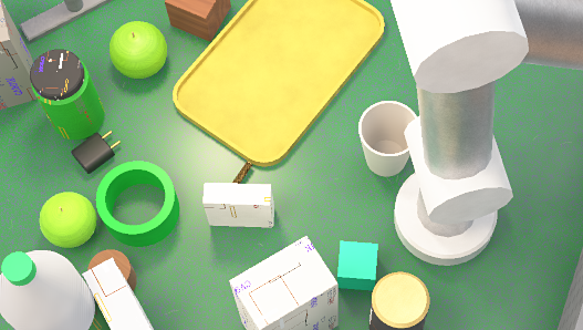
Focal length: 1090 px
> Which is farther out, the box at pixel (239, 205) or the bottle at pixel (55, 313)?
The box.
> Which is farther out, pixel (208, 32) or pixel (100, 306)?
Pixel (208, 32).
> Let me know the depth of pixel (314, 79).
1.48 metres.
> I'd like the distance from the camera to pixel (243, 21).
1.52 metres.
